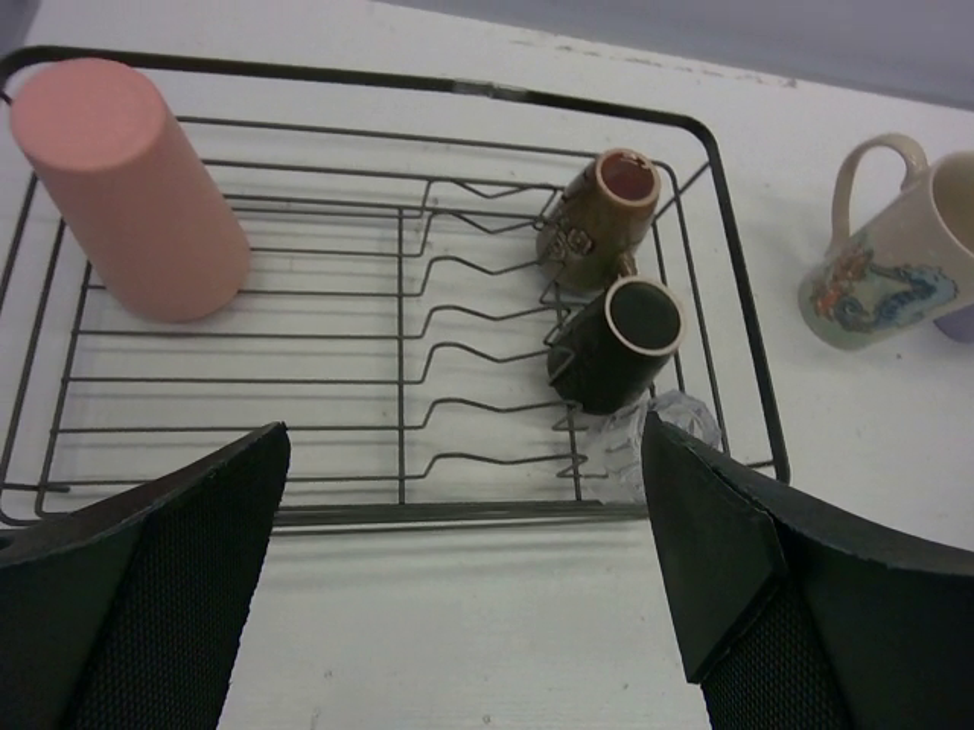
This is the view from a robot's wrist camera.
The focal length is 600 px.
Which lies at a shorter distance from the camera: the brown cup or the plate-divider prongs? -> The brown cup is closer to the camera.
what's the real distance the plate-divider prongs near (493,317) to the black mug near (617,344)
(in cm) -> approx 12.7 cm
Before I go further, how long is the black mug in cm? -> Around 9.5 cm, longest side.
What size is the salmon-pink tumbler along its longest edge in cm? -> I'd guess 14.7 cm.
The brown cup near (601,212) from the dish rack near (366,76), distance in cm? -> Roughly 15.7 cm in a straight line.
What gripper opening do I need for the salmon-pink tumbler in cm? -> Looks like 6.9 cm.
